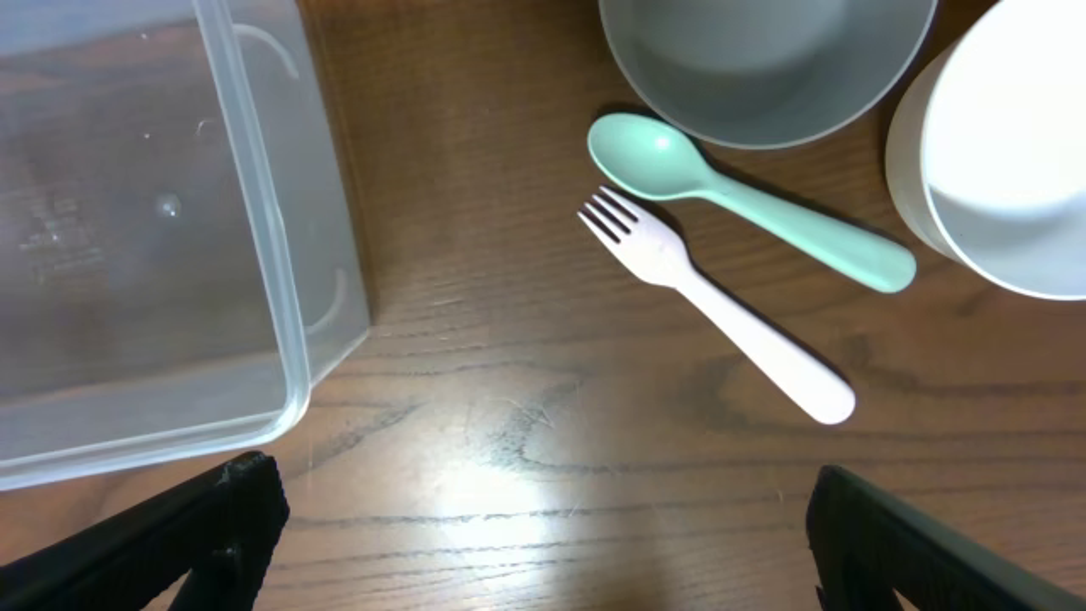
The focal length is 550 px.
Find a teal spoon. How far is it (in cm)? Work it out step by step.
Pixel: (647, 155)
Endpoints: (590, 129), (905, 286)
Apparent size = sqrt((905 - 590)^2 + (286 - 129)^2) = 352 px
Physical size ≈ 15.9 cm
Distance from the camera = focal length * physical size / apparent size = 550 * 15.9 / 352 = 24.8 cm
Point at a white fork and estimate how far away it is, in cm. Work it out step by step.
Pixel: (642, 243)
Endpoints: (592, 198), (843, 420)
Apparent size = sqrt((843 - 592)^2 + (420 - 198)^2) = 335 px
Physical size ≈ 15.9 cm
Distance from the camera = focal length * physical size / apparent size = 550 * 15.9 / 335 = 26.1 cm
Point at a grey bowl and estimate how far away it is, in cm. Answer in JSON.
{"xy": [759, 70], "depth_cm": 24.0}
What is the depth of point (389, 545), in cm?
28.7
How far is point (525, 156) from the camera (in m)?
0.252
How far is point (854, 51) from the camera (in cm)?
22.1
